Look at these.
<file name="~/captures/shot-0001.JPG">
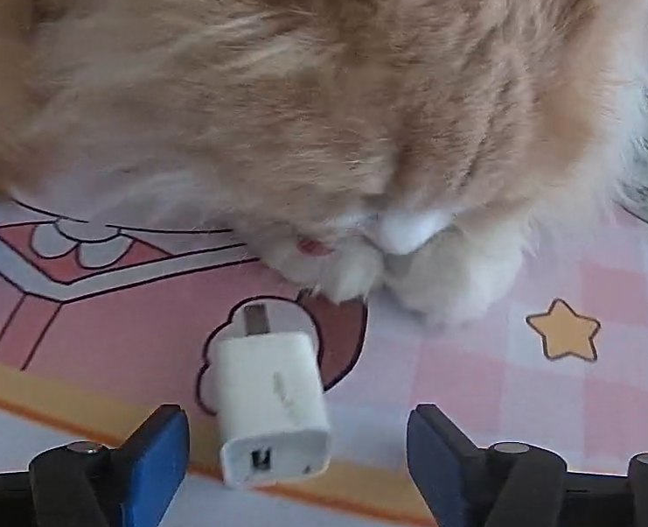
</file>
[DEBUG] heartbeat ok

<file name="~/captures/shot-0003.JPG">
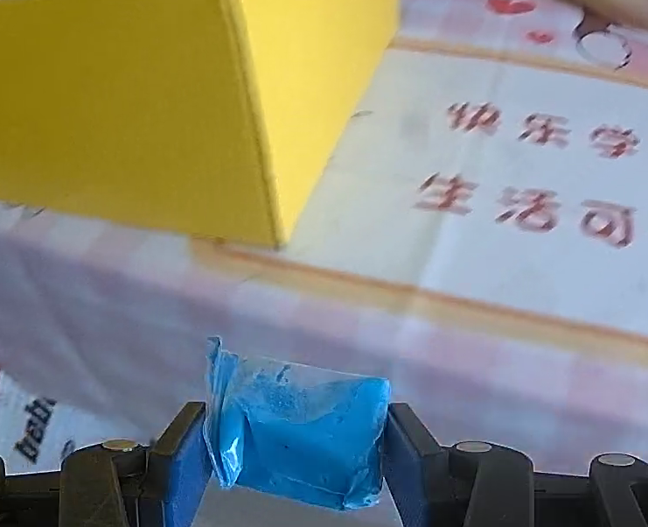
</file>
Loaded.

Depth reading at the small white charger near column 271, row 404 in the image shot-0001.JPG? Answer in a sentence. It's 145 mm away.
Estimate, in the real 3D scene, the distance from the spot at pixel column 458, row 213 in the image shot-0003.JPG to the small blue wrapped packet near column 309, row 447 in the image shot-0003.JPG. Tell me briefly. approx 173 mm
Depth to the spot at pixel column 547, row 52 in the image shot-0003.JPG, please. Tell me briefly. Close to 369 mm.
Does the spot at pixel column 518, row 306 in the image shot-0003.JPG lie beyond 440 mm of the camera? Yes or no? No
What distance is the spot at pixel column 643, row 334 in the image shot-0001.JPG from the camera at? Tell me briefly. 198 mm or so.
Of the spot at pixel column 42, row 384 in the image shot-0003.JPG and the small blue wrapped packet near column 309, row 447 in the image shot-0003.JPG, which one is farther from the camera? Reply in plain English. The spot at pixel column 42, row 384 in the image shot-0003.JPG.
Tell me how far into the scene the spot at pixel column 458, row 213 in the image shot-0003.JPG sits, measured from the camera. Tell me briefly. Somewhere near 278 mm.
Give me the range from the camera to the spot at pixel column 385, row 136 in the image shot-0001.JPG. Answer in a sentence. The camera is 145 mm from the spot at pixel column 385, row 136 in the image shot-0001.JPG.
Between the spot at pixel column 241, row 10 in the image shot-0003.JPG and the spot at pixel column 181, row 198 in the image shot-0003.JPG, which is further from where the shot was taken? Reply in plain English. Looks like the spot at pixel column 181, row 198 in the image shot-0003.JPG.
